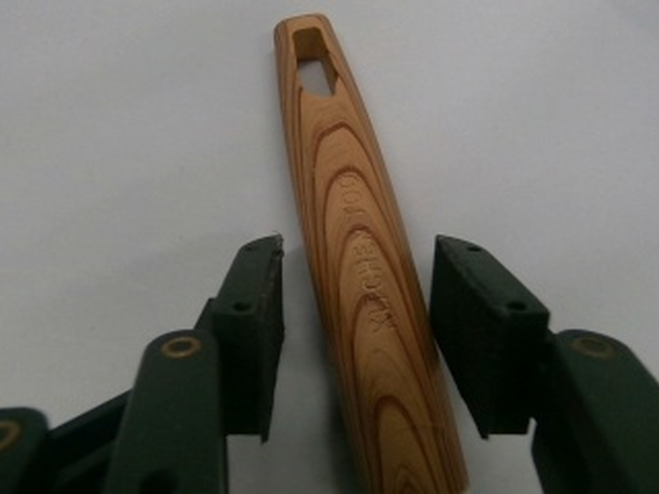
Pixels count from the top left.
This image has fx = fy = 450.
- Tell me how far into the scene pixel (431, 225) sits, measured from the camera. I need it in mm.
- 117 mm.
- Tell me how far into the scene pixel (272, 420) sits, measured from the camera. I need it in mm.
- 103 mm.
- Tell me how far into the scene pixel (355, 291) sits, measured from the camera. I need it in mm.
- 93 mm.
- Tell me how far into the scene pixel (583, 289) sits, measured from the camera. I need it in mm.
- 114 mm.
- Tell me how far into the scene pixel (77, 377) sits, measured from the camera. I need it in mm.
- 104 mm.
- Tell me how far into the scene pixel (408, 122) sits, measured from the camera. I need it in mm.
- 124 mm.
